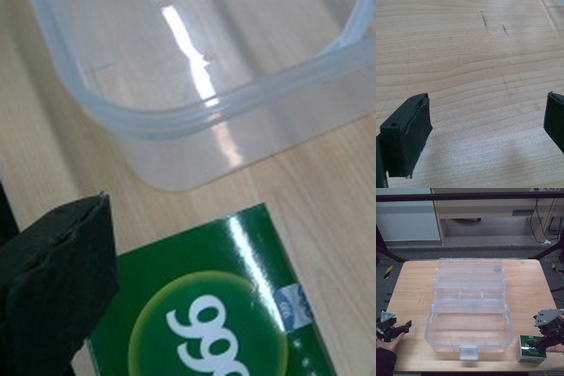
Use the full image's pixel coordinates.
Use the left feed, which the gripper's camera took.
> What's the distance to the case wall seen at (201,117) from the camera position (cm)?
In camera coordinates, the case wall seen at (201,117) has a depth of 14.9 centimeters.
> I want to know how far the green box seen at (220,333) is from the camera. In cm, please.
The photo places the green box seen at (220,333) at a depth of 14.8 centimeters.
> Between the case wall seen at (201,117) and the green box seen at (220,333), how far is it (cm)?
Going straight from the green box seen at (220,333) to the case wall seen at (201,117) covers 7.7 centimeters.
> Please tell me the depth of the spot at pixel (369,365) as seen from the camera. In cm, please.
Relative to the camera, the spot at pixel (369,365) sits at a depth of 20.5 centimeters.
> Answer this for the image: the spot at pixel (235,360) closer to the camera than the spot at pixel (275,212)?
Yes.
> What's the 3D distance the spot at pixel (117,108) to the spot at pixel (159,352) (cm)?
The direct distance between the spot at pixel (117,108) and the spot at pixel (159,352) works out to 8.7 centimeters.
